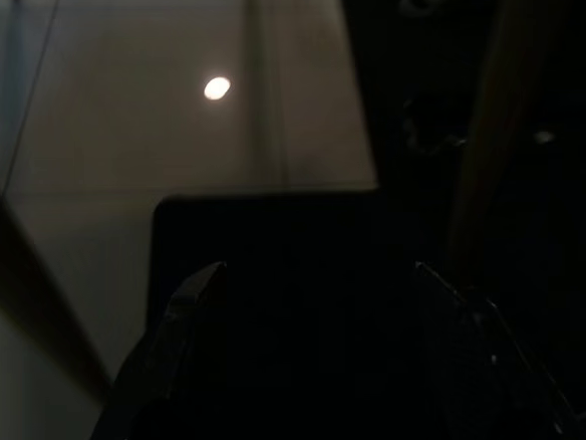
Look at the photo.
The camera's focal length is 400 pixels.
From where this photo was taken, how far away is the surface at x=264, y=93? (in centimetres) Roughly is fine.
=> Roughly 100 centimetres from the viewpoint.
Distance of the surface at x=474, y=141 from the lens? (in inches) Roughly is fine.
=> About 19 inches.
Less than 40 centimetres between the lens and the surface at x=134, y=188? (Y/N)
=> N
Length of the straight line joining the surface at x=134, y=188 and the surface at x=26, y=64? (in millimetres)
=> They're about 500 millimetres apart.
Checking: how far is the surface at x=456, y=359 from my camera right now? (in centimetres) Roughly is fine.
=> Roughly 8 centimetres from the viewpoint.
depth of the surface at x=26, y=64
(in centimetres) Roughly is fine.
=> Its depth is about 103 centimetres.
